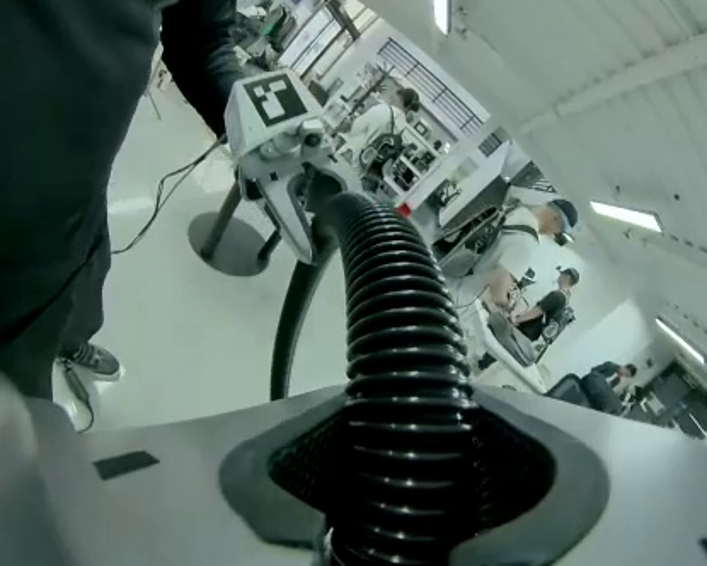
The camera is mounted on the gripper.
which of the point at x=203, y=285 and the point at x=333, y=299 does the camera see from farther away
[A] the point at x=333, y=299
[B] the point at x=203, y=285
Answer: A
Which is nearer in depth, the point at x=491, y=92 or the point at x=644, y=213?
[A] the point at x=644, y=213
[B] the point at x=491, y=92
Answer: A
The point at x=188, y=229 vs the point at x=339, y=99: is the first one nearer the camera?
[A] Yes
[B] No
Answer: A
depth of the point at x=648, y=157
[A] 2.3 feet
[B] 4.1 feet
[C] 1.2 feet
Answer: B
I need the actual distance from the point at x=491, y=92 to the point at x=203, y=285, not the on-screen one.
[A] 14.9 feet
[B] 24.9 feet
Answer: A
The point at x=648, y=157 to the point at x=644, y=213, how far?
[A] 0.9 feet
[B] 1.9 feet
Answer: B
